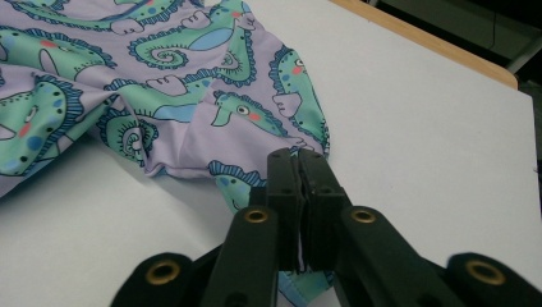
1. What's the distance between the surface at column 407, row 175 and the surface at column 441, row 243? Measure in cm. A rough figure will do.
About 5 cm apart.
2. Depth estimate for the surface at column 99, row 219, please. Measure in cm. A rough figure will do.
It's 14 cm away.
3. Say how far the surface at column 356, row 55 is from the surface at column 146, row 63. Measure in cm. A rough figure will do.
Close to 20 cm.
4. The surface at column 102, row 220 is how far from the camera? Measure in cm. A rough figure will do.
Looks like 14 cm.
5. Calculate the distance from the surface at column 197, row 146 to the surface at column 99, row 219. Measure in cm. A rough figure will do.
Looks like 6 cm.
